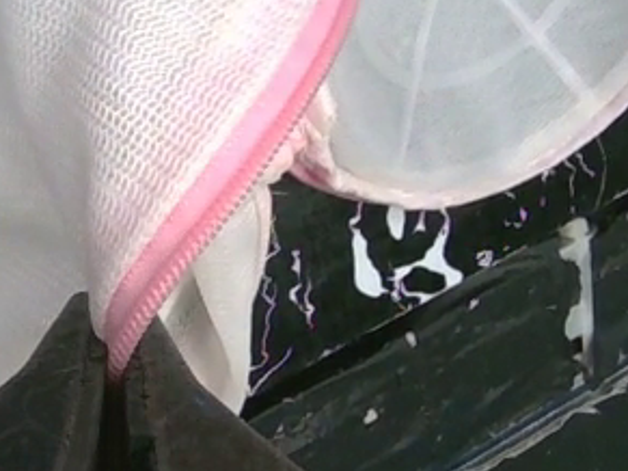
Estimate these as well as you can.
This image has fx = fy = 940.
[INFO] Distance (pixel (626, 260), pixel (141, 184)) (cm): 29
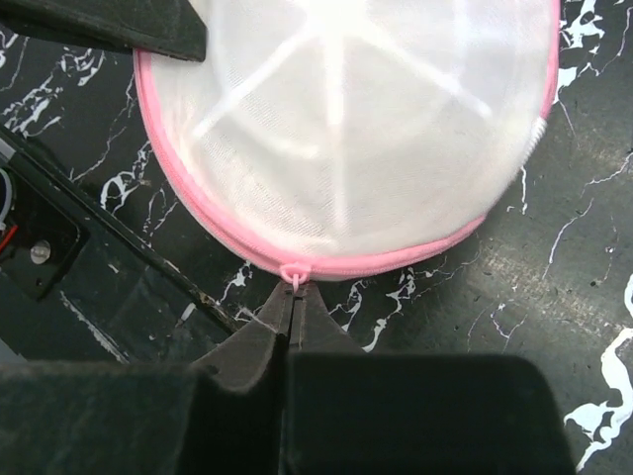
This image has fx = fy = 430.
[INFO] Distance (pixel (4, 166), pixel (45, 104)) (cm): 7
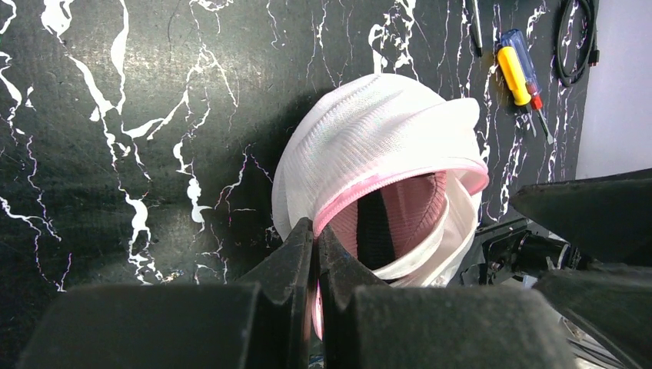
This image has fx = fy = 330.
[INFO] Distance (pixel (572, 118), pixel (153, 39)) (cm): 66
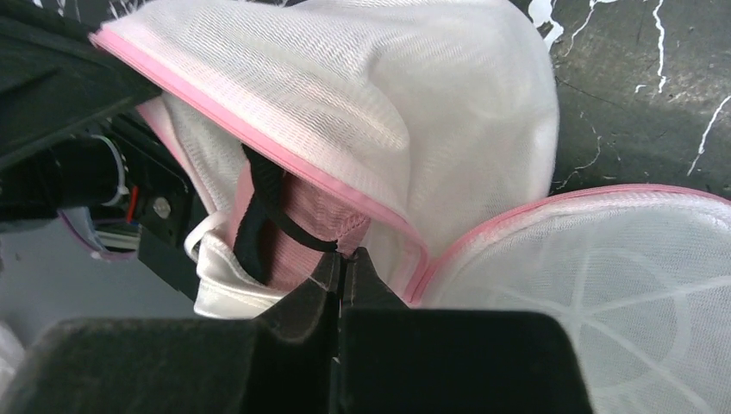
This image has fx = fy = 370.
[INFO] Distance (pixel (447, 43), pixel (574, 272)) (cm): 13
